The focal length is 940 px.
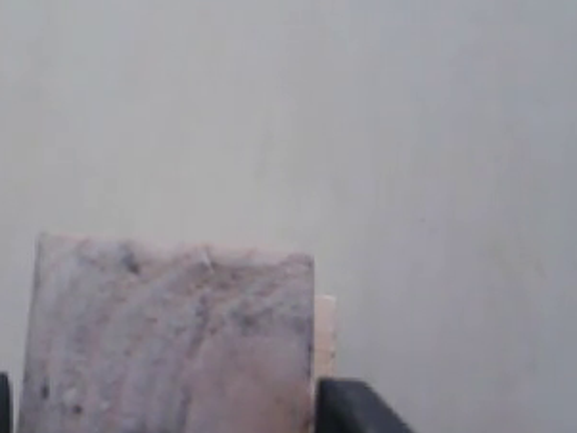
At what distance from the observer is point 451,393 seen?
0.362m

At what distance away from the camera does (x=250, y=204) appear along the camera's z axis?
377 mm

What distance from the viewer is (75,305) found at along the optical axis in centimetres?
11.7

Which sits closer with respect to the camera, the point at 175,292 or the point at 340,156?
the point at 175,292

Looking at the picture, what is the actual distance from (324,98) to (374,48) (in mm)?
30

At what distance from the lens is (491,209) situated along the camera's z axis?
37.9cm

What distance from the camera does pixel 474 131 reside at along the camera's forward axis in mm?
387

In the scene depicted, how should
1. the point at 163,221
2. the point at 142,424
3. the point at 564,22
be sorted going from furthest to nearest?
the point at 564,22 → the point at 163,221 → the point at 142,424

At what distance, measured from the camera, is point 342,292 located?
0.370m

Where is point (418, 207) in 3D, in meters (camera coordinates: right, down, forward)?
(0.050, -0.003, 0.379)

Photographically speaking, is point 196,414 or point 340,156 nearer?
point 196,414

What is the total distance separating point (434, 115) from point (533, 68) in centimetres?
4.4

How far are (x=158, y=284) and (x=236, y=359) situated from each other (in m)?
0.014

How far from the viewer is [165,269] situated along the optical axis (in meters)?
0.119

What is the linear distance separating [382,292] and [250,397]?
10.06 inches

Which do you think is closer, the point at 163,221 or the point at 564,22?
the point at 163,221

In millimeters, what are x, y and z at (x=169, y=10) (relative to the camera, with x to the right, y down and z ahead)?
(-50, -88, 396)

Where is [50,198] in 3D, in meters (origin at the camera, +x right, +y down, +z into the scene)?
(-0.096, -0.007, 0.374)

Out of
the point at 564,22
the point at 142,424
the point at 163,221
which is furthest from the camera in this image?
the point at 564,22

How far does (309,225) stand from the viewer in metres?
0.376

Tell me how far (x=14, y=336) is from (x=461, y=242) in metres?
0.177

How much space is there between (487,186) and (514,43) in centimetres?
6.2

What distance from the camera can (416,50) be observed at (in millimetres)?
395
